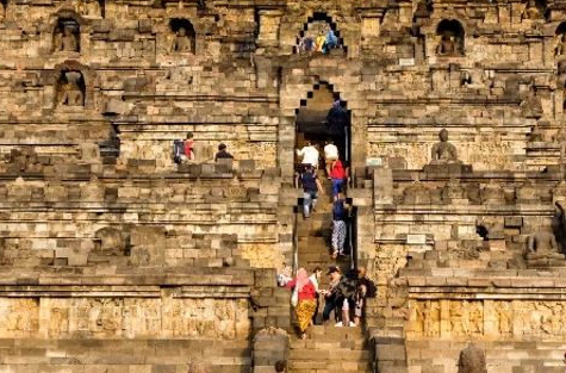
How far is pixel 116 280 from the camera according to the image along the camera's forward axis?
26309 mm

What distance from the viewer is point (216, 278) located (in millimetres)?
26219

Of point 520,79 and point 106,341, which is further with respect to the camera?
point 520,79

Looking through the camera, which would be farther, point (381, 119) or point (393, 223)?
point (381, 119)

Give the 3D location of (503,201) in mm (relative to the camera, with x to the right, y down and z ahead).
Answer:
(5167, 363, 32053)

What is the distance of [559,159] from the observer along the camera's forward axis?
125 ft

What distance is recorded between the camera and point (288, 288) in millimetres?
26136

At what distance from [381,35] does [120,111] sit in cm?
1562

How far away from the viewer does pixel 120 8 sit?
192 feet

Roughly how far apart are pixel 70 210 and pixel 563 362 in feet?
41.7

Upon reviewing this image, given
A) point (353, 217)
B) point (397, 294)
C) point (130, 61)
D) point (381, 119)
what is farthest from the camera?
point (130, 61)

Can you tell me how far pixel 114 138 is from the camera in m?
39.8

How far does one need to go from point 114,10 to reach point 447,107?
2267 centimetres

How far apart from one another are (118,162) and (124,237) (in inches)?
301

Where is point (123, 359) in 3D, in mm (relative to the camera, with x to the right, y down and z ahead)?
(-2894, 3132, 24878)

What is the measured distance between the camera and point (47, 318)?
86.6 ft

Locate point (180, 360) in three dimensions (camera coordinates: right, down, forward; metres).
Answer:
(-1.85, 3.14, 24.75)

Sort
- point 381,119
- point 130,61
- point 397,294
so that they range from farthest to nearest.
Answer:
point 130,61
point 381,119
point 397,294

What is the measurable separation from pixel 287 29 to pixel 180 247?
22.6m

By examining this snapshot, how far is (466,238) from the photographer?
30784 millimetres

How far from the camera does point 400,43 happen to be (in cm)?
5021

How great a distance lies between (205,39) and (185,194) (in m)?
21.0

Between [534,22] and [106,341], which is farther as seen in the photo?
[534,22]
